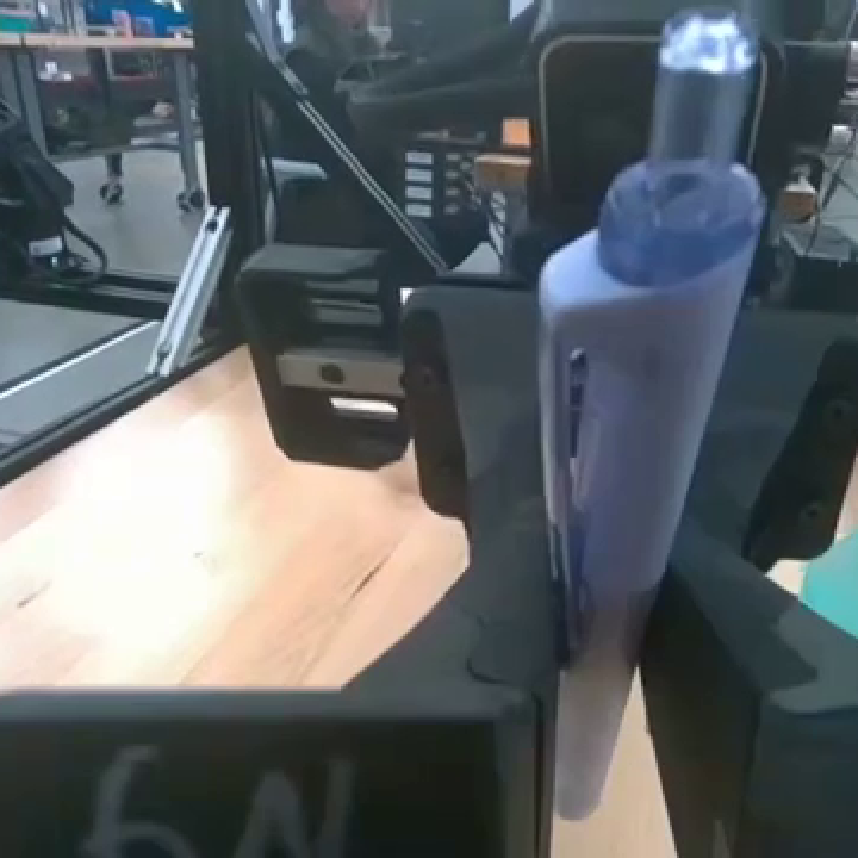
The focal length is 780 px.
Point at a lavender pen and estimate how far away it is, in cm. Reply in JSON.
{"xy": [644, 358], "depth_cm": 6.3}
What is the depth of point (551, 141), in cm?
16.5
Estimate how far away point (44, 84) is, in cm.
365.8
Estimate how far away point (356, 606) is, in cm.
36.5
